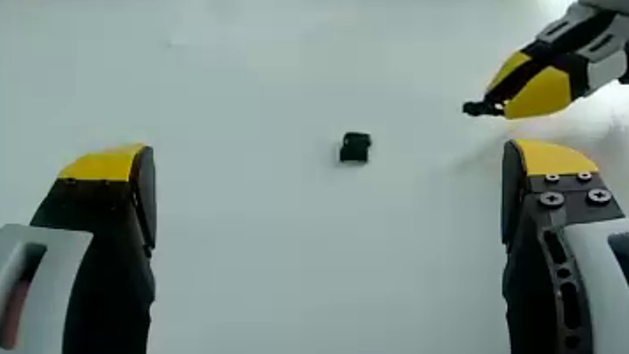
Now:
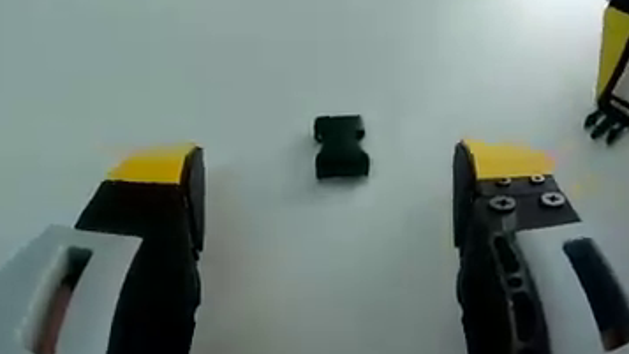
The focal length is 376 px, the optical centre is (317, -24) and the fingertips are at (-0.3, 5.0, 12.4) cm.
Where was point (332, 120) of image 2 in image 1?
[354, 136]
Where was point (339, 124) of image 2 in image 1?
[356, 138]
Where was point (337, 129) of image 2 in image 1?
[354, 142]
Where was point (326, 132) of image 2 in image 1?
[348, 144]
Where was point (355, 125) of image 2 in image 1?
[365, 140]
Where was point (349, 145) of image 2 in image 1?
[359, 154]
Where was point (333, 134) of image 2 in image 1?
[351, 145]
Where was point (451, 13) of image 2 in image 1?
[479, 79]
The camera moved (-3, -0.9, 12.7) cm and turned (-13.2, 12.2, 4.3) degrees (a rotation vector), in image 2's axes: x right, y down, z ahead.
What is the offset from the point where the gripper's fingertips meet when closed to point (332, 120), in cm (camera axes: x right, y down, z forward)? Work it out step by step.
In image 1: (354, 136)
Lens distortion: too large to triangulate
Depth by eye ≈ 14.7 cm
Right of the camera ≈ 0.6 cm
Down from the camera ≈ 5.9 cm
From the fingertips = (right, down, depth) - fingertips = (0.6, 5.9, 14.7) - (-0.3, 5.0, 12.4) = (0.9, 0.9, 2.3) cm
Between the fingers? no
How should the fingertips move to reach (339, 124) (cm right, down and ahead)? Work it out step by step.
In image 1: (356, 138)
Lens distortion: small
With the camera's turn undone = (356, 138) rotated by (13.2, -12.2, -4.3) degrees = (284, 42)
Disparity in y = 42 - 124 = -82 px
Pixels from centre = 42 - (-24) = 66 px
Depth = (focal length × move down - pixels from centre × move ahead) / disparity = (376 × (-0.9) - 66 × 12.7) / (-82) = (-338.4 - 838.2) / (-82) = -1176.6 / (-82) = 14.3 cm
Right of the camera ≈ 0.9 cm
Down from the camera ≈ 6.0 cm
From the fingertips = (right, down, depth) - fingertips = (0.9, 6.0, 14.3) - (-0.3, 5.0, 12.4) = (1.2, 1.0, 1.9) cm
Between the fingers? no
